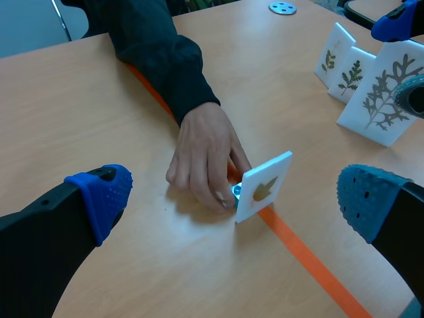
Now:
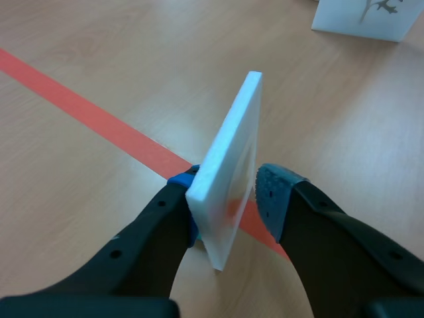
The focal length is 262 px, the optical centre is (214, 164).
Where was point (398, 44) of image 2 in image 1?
[386, 148]
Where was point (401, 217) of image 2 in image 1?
[342, 238]
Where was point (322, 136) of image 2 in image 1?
[317, 186]
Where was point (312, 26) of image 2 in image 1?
[336, 121]
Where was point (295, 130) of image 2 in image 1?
[303, 178]
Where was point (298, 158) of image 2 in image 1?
[300, 193]
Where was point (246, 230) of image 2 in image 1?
[262, 218]
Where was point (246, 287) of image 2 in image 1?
[255, 242]
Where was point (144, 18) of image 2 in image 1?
[237, 87]
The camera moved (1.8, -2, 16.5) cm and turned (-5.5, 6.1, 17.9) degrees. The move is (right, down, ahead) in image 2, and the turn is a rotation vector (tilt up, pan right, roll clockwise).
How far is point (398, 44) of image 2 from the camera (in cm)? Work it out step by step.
In image 1: (386, 148)
Lens distortion: small
With the camera's turn undone = (386, 148) rotated by (5.5, -6.1, -17.9) degrees = (336, 79)
Shift in x = 336 - 398 = -62 px
Pixels from centre = 336 - 214 = 122 px
Depth = (focal length · move right - pixels from centre · move ahead) / shift = (262 · 1.8 - 122 · 16.5) / (-62) = (471.6 - 2013) / (-62) = -1541.4 / (-62) = 24.9 cm
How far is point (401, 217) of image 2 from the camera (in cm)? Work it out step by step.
In image 1: (342, 238)
Lens distortion: small
With the camera's turn undone = (342, 238) rotated by (5.5, -6.1, -17.9) degrees = (319, 173)
Shift in x = 319 - 401 = -82 px
Pixels from centre = 319 - 214 = 105 px
Depth = (focal length · move right - pixels from centre · move ahead) / shift = (262 · 1.8 - 105 · 16.5) / (-82) = (471.6 - 1732.5) / (-82) = -1260.9 / (-82) = 15.4 cm
